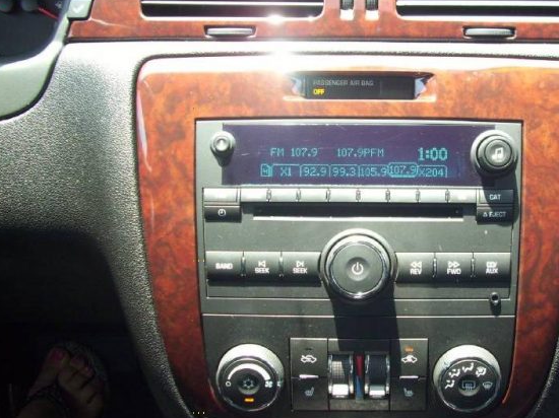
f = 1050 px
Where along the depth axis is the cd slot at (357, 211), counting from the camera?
61.4 centimetres
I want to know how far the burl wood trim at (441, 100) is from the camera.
60.7 centimetres
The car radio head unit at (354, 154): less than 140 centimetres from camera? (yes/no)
Yes
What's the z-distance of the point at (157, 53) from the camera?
61.3 centimetres
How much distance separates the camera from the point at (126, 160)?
61.7 centimetres
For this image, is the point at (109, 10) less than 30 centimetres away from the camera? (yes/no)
No
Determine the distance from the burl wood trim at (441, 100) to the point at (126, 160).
18.8 centimetres
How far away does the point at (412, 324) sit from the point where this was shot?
62.5 centimetres
